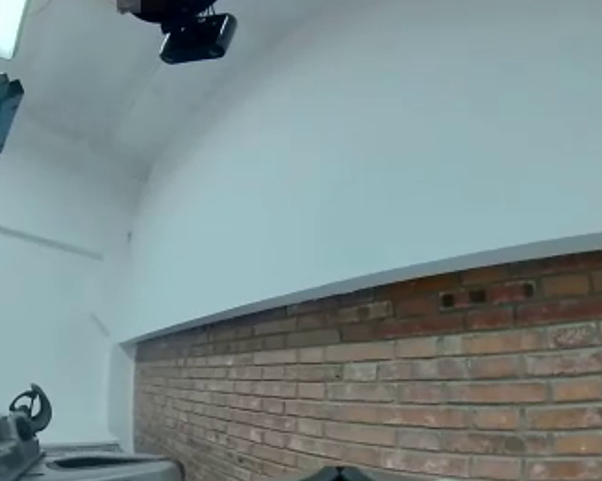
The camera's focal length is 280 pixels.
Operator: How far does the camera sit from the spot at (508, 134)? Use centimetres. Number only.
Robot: 55.2
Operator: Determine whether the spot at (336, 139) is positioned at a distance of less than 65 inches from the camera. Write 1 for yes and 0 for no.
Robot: 1
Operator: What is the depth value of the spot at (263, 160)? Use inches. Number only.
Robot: 47.0
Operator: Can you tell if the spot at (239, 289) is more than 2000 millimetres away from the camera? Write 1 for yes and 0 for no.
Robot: 0
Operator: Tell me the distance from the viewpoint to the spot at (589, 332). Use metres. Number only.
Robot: 0.378
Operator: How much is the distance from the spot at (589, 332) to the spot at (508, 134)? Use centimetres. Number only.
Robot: 47.2
